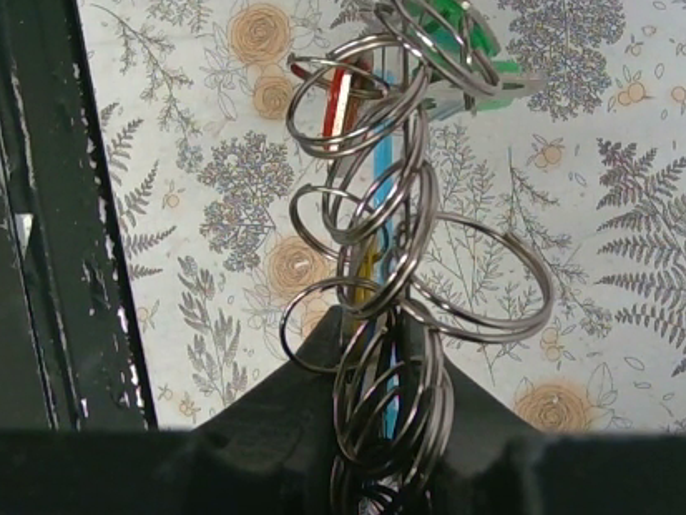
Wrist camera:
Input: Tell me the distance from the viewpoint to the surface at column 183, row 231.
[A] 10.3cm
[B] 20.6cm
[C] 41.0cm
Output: C
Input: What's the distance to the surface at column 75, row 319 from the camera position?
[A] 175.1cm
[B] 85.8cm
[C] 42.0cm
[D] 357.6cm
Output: C
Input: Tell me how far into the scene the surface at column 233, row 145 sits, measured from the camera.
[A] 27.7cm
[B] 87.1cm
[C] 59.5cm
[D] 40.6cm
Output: D
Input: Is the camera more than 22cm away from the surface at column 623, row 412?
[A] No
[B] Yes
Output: B
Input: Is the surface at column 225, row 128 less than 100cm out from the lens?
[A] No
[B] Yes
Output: B
